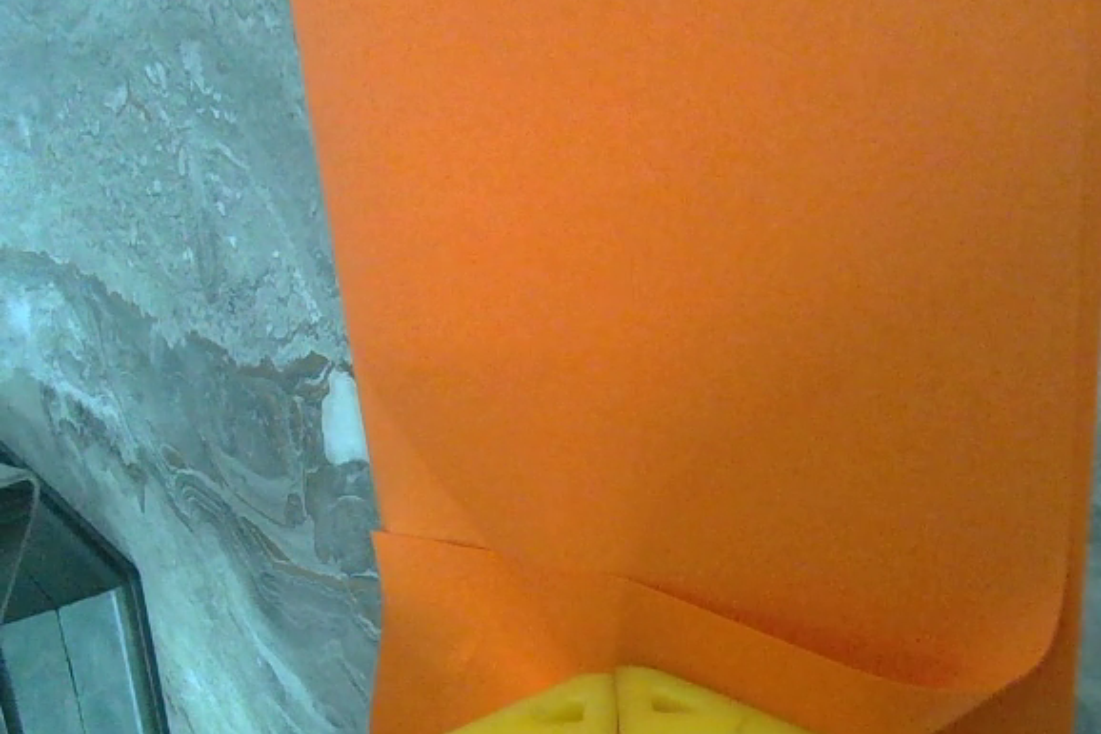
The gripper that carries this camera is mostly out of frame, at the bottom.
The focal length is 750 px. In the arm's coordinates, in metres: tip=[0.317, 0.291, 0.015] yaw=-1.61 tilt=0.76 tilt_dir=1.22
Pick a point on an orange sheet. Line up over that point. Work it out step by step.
Orange sheet: pixel (720, 258)
Where the gripper would land: (628, 702)
Error right in the image ≈ 0.014 m
Error up in the image ≈ 0.055 m
Image right, in the arm's axes = (cos(yaw), sin(yaw)) = (cos(-1.61), sin(-1.61)) = (-0.039, -0.999)
Image up, in the arm's axes = (-sin(yaw), cos(yaw)) = (0.999, -0.039)
Move = error right × image right + error up × image up = 0.014 × (-0.039, -0.999) + 0.055 × (0.999, -0.039) = (0.054, -0.016) m
Goal = tip + move = (0.317, 0.291) + (0.054, -0.016) = (0.371, 0.275) m
Length of the move = √(0.054² + (-0.016)²) = 0.056 m
Lined up already (within 0.02 m)? 0.056 ≥ 0.02, so no
